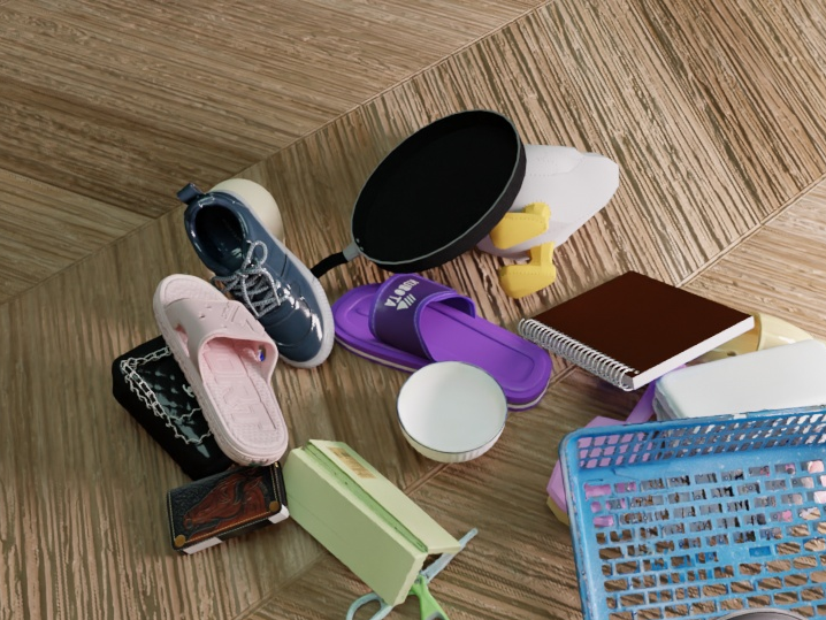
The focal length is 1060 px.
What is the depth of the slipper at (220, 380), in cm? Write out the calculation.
Opposite edges: (179, 273), (276, 463)
True span parallel to the image plane: about 21.6 cm
Apparent span = sqrt((276 - 179)^2 + (463 - 273)^2) = 213 px
Depth = focal length * true span / apparent span = 1060 * 21.6 / 213 = 107.5 cm
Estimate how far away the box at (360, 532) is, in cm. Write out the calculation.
Opposite edges: (289, 452), (422, 570)
True span parallel to the image plane: about 18.1 cm
Apparent span = sqrt((422 - 289)^2 + (570 - 452)^2) = 178 px
Depth = focal length * true span / apparent span = 1060 * 18.1 / 178 = 107.8 cm
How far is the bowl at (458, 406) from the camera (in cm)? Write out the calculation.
Opposite edges: (397, 412), (507, 412)
True span parallel to the image plane: about 11.9 cm
Apparent span = 507 - 397 = 110 px
Depth = focal length * true span / apparent span = 1060 * 11.9 / 110 = 114.7 cm
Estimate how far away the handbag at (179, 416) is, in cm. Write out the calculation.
Opposite edges: (129, 350), (201, 479)
True span parallel to the image plane: about 15.5 cm
Apparent span = sqrt((201 - 129)^2 + (479 - 350)^2) = 148 px
Depth = focal length * true span / apparent span = 1060 * 15.5 / 148 = 111.0 cm
